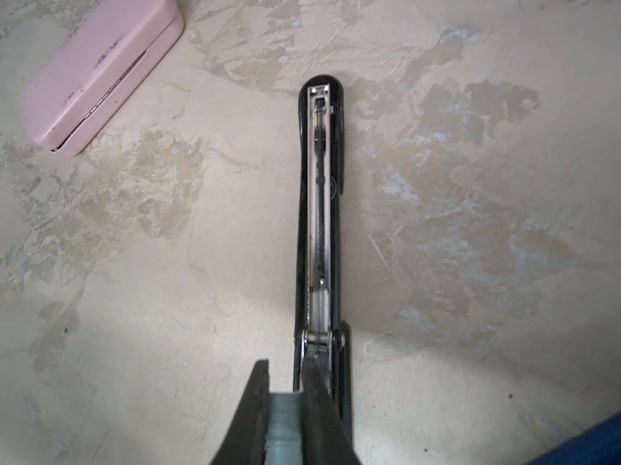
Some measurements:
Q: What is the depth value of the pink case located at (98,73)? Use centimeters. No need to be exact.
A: around 19 centimeters
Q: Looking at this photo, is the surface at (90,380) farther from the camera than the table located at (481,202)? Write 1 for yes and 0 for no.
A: 1
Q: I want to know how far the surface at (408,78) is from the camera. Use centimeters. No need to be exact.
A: around 18 centimeters
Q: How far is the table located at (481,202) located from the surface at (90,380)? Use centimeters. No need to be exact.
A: around 29 centimeters
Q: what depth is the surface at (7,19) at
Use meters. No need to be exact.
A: around 0.29 meters
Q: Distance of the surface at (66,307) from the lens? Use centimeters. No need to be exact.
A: around 20 centimeters
